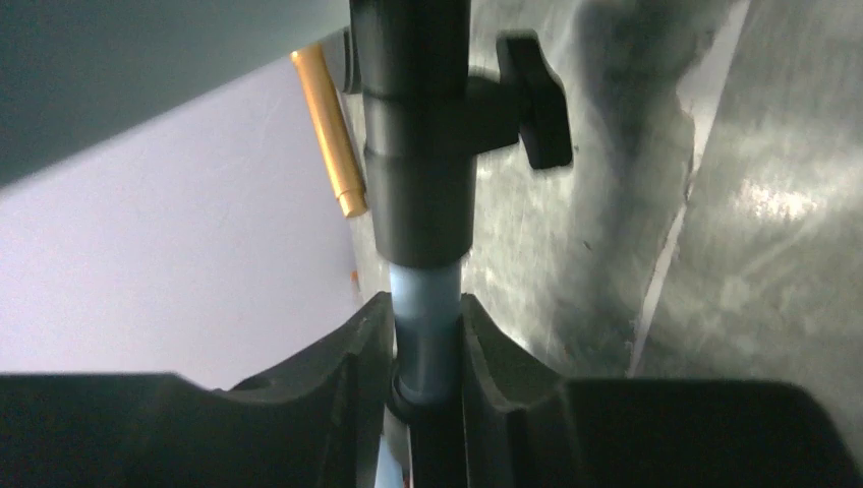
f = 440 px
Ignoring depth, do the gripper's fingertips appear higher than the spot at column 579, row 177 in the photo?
no
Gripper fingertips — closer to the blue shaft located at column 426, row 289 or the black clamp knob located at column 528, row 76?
the blue shaft
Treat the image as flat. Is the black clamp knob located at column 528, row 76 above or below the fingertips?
above
